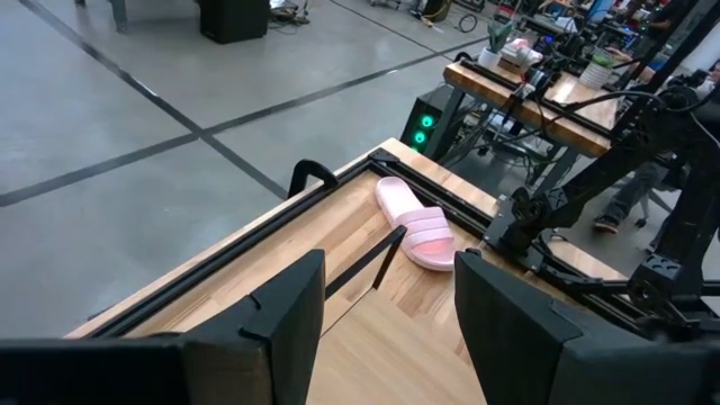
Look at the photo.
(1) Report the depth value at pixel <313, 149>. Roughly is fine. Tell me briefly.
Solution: It's roughly 2.49 m from the lens.
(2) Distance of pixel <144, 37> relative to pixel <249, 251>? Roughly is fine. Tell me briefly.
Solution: I'd say 3.26 m.
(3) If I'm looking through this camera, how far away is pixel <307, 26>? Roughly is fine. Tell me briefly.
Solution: 4.32 m.
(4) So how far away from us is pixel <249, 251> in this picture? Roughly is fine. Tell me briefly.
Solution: 0.60 m, roughly.
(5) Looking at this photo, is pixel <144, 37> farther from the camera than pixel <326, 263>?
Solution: yes
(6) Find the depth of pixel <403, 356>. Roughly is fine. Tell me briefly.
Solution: Roughly 0.49 m from the viewpoint.
